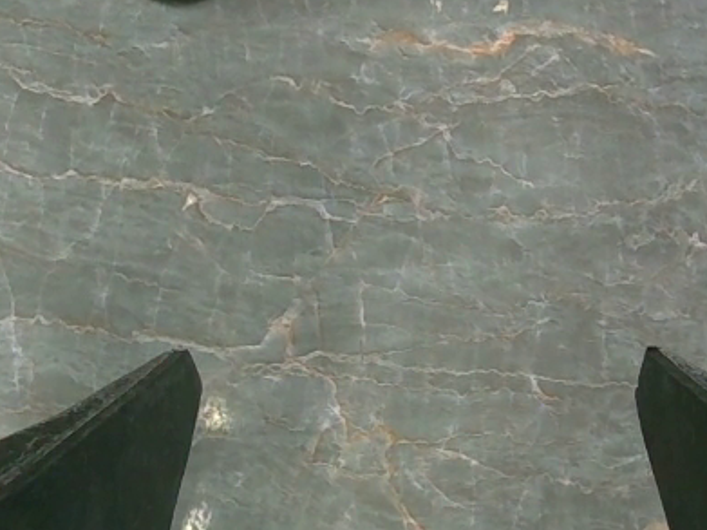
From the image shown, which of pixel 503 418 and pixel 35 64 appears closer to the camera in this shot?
pixel 35 64

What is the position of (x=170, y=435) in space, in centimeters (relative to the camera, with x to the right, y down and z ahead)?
(-3.1, 2.9, 13.7)

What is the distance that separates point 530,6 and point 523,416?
23.3cm

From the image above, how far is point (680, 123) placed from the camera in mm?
457

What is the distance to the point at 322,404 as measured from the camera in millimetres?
383

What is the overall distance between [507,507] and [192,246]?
20.7 cm

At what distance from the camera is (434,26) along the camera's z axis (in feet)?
1.393

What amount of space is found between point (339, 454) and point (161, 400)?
0.261 metres

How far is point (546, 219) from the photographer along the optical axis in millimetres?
426

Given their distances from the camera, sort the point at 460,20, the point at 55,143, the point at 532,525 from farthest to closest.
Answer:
the point at 460,20, the point at 532,525, the point at 55,143

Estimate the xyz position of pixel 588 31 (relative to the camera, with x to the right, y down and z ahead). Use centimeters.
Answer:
(13.9, -13.7, 44.8)

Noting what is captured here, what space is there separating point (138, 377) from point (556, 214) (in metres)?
0.337

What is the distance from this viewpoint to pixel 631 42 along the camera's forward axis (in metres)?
0.455

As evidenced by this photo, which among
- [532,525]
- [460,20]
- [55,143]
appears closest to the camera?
[55,143]

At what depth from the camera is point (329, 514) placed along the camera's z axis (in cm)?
37.7

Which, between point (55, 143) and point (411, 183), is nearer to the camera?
point (55, 143)

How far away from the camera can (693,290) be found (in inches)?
17.47

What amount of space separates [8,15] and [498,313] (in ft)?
0.908

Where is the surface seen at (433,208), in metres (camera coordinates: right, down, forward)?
(0.043, -0.030, 0.410)

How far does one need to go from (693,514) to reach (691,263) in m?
0.366

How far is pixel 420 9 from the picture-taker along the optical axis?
1.391 feet

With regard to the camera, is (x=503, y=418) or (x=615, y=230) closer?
(x=503, y=418)

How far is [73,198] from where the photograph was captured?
36.9 cm
